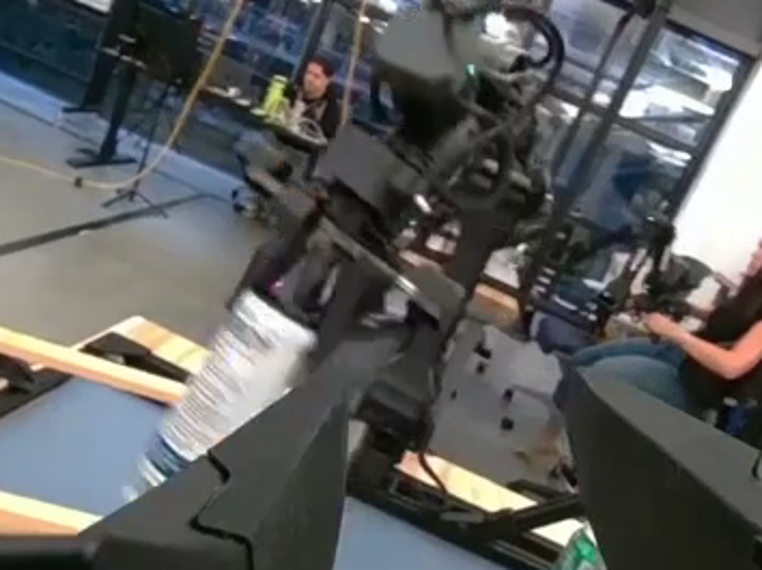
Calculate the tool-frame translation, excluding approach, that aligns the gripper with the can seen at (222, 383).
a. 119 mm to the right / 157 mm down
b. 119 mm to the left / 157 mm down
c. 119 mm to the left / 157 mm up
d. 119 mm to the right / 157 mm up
b.
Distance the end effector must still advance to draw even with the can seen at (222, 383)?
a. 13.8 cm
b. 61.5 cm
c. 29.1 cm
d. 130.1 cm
c.
